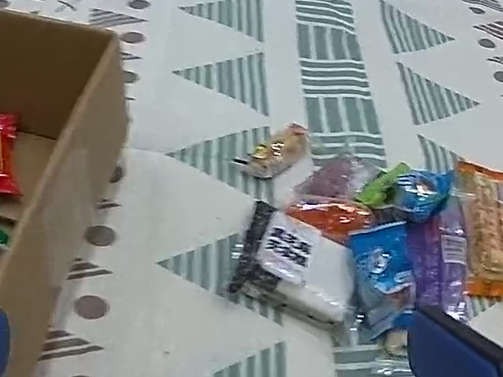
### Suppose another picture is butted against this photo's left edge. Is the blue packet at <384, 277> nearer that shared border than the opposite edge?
No.

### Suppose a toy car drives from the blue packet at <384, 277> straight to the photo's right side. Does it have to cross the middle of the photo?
No.

